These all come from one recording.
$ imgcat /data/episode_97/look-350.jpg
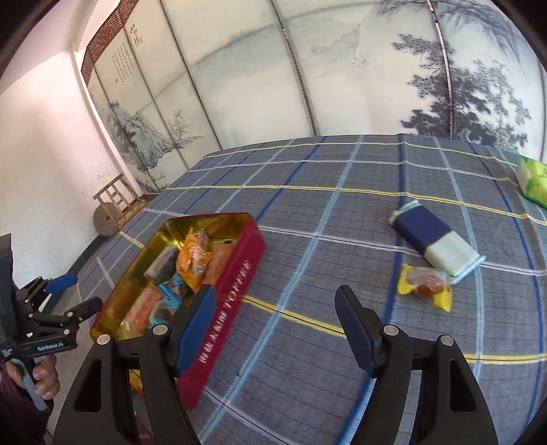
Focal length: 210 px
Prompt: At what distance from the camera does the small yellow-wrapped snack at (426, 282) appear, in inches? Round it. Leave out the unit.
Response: 6

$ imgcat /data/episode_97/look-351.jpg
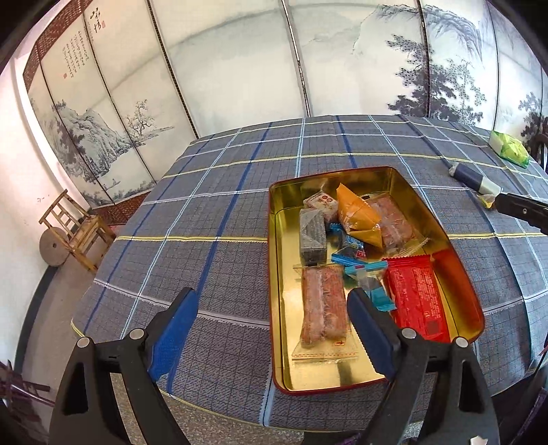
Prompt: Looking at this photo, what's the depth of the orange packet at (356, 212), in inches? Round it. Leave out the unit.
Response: 8

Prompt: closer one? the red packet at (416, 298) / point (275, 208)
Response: red packet at (416, 298)

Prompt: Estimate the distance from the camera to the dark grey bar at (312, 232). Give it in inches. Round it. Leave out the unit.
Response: 8

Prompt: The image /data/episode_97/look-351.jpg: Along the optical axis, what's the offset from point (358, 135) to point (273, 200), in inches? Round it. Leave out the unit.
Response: -7

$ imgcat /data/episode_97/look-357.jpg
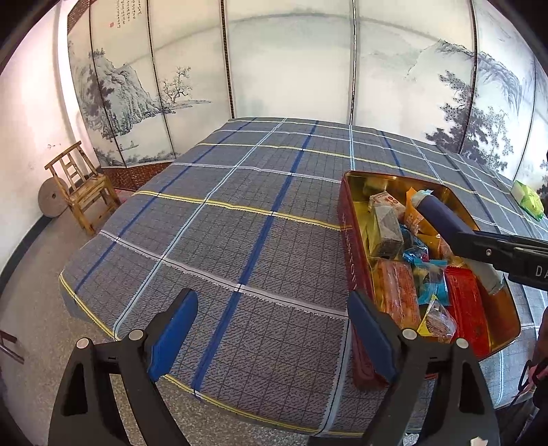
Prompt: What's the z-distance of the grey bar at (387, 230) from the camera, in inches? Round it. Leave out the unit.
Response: 7

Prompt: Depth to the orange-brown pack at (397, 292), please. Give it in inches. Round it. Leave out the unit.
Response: 6

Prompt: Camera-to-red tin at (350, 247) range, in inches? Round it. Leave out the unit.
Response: 7

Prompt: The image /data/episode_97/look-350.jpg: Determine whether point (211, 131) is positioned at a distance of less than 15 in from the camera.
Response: no

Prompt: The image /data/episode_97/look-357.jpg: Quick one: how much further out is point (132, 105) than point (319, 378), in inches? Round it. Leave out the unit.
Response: 30

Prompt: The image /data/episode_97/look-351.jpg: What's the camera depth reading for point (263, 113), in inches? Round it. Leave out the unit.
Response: 29

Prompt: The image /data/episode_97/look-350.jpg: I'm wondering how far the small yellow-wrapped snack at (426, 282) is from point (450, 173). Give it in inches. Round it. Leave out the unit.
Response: 10

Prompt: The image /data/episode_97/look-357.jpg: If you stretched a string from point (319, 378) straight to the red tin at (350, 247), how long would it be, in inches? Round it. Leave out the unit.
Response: 5

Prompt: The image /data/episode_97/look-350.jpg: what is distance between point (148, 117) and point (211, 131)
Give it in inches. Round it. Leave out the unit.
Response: 25

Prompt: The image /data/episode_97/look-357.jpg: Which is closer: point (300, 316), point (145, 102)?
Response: point (300, 316)

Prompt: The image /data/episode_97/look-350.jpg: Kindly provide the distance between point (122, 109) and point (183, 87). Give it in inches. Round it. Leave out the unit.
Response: 31

